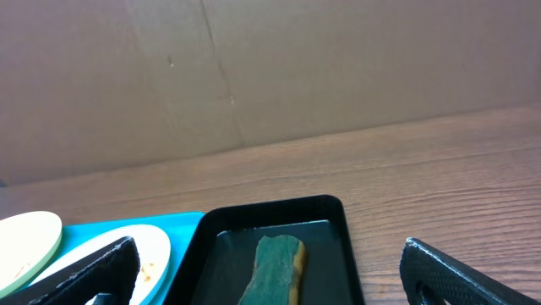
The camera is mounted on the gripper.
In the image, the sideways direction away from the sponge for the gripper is left.
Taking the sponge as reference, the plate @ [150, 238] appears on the left side in the photo.
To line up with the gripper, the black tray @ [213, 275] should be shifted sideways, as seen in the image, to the right.
